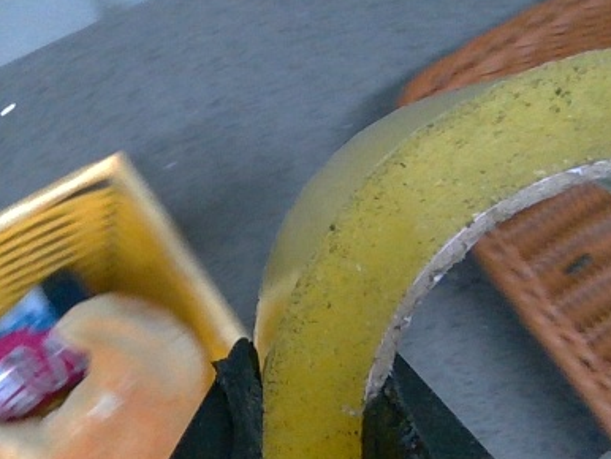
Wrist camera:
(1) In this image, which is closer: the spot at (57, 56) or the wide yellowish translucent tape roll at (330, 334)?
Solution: The wide yellowish translucent tape roll at (330, 334).
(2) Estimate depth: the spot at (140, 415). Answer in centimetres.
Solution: Approx. 23.7 centimetres.
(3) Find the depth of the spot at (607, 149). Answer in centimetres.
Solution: Approx. 8.9 centimetres.
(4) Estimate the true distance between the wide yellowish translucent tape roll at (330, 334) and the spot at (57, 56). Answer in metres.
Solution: Approx. 0.336 metres.
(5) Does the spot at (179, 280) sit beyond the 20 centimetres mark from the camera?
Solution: Yes.
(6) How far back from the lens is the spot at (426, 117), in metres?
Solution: Approx. 0.091 metres.
